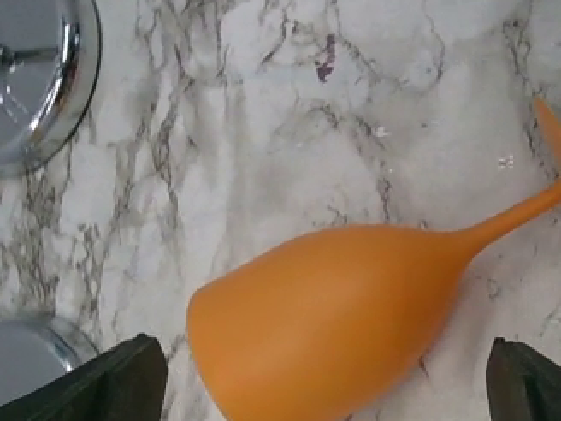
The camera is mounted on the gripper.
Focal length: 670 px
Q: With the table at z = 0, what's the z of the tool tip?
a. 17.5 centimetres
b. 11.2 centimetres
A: a
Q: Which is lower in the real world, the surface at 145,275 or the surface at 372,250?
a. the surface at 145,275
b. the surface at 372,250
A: a
